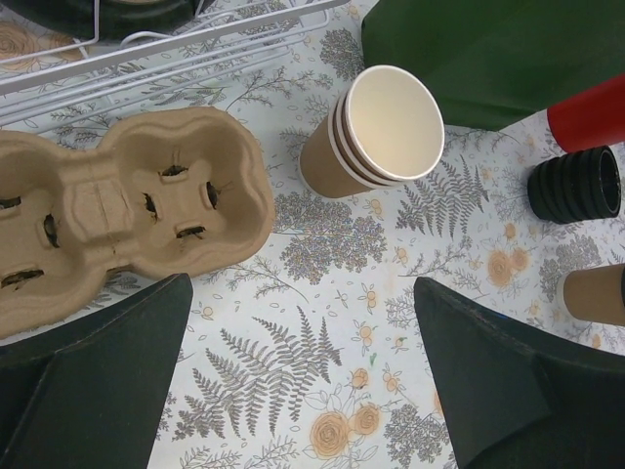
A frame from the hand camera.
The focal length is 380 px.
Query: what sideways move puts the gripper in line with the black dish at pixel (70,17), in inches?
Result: 6.2 in to the left
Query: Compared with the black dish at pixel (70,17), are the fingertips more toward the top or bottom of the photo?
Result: bottom
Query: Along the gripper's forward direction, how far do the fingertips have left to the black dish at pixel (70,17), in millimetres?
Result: roughly 195 mm
